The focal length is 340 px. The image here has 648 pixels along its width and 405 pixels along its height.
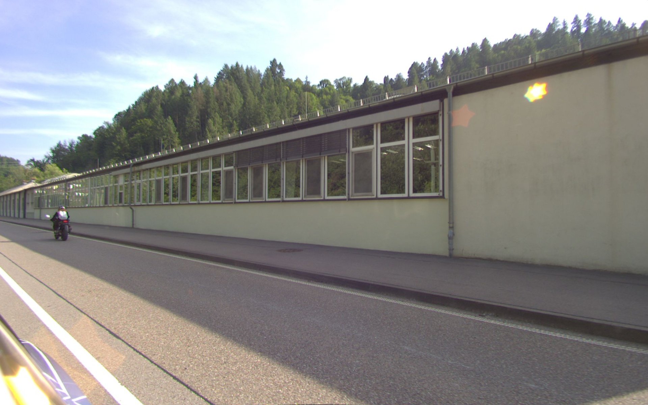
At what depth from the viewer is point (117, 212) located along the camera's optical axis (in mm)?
23587

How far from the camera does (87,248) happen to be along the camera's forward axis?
12.4 metres

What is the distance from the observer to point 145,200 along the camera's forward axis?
2194 centimetres

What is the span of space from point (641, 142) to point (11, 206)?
257 feet

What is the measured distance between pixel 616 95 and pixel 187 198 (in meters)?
16.3

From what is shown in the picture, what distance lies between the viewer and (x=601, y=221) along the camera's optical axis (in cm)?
640

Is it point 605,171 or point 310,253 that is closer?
point 605,171

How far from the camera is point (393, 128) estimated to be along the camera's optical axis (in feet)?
40.5

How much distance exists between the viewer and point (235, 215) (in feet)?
46.9

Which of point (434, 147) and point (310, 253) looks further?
point (434, 147)

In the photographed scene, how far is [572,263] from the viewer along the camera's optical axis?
262 inches

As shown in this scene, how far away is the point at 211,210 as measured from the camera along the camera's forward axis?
51.2 ft

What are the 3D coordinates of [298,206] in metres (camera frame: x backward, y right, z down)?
(-11.79, -0.70, 0.18)

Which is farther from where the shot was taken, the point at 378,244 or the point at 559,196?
the point at 378,244

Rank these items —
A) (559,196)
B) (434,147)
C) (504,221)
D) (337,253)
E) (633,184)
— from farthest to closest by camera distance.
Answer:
(434,147), (337,253), (504,221), (559,196), (633,184)

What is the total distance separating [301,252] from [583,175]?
260 inches

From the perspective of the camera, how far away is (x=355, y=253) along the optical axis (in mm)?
8988

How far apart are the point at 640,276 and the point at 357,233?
20.2 feet

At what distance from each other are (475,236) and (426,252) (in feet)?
4.33

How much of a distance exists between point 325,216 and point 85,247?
9.32 metres

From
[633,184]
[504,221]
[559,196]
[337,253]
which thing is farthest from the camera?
[337,253]

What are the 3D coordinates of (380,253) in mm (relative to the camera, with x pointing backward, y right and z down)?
(-9259, 1685, 1388)

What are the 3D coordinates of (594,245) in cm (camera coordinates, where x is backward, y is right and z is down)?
(-647, 528, 82)
